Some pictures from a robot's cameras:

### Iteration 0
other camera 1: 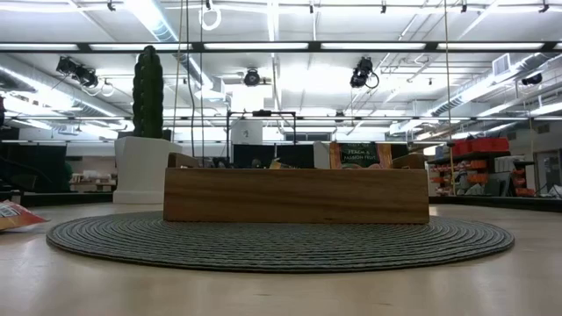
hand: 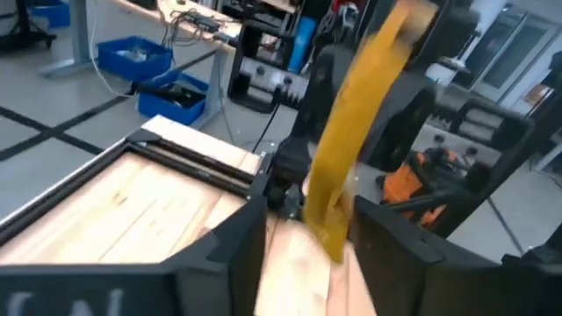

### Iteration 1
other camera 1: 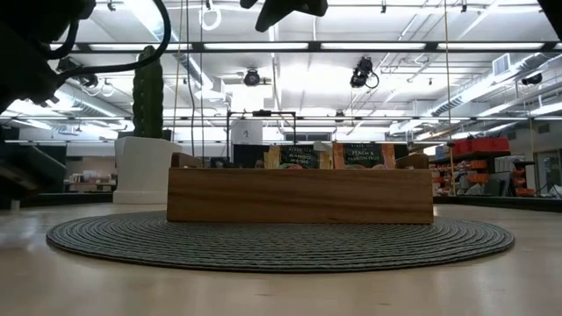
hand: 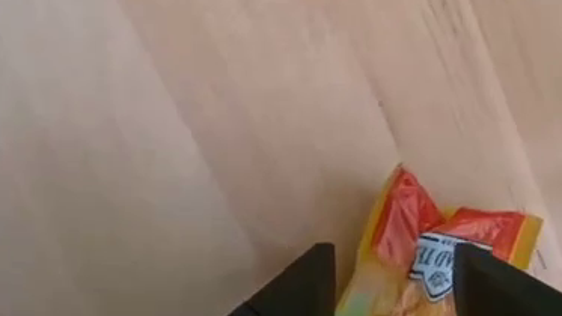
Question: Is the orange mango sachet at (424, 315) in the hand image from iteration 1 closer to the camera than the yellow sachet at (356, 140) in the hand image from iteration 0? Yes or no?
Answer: no

